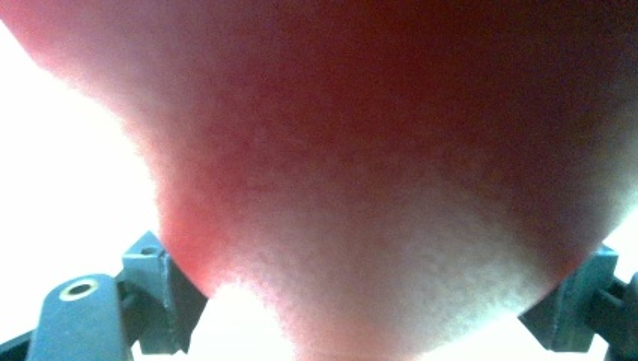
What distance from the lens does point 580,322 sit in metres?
0.068

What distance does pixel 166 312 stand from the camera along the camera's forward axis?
0.070 meters

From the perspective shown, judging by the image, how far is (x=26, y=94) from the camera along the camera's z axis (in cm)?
26.4

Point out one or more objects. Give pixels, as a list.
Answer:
- red cup [361,164]
